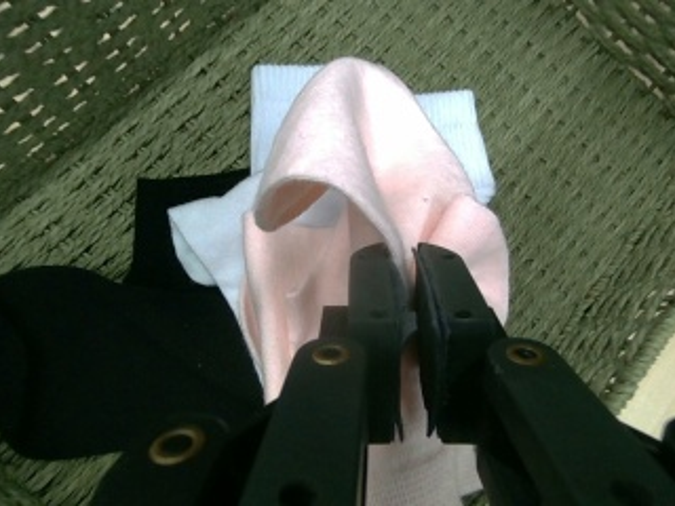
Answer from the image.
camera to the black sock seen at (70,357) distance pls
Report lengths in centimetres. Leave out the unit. 19.4
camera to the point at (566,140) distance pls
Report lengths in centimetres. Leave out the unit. 25.8
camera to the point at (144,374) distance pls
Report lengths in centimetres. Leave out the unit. 19.6
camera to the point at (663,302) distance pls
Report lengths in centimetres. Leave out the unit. 18.4
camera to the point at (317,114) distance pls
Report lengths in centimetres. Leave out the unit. 12.5
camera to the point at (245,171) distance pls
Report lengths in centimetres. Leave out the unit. 22.5
